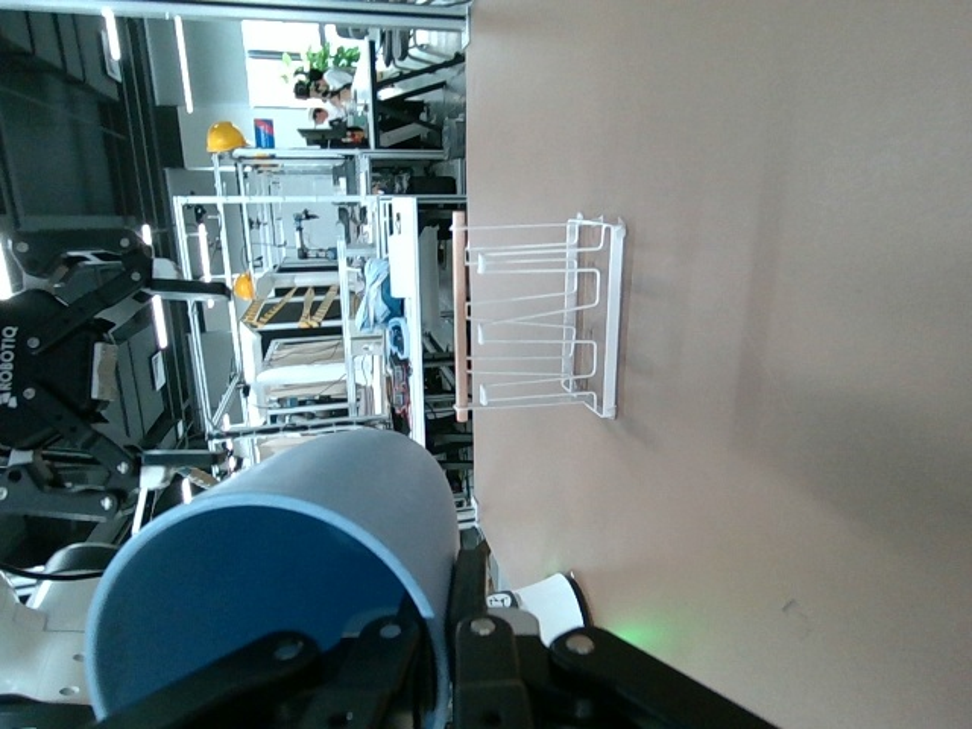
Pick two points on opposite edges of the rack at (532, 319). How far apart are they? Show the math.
True size ~ 29.1 cm
Opposite edges: (539, 406), (547, 224)
Apparent size = sqrt((547 - 539)**2 + (406 - 224)**2) = 182 px
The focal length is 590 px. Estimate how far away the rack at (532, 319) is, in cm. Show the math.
Depth = focal length * true size / apparent size = 590 * 29.1 / 182 = 94.3 cm
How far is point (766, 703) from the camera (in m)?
0.488
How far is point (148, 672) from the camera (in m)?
0.142
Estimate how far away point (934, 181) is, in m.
0.315
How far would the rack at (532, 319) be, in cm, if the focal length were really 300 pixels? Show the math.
Depth = focal length * true size / apparent size = 300 * 29.1 / 182 = 48.0 cm
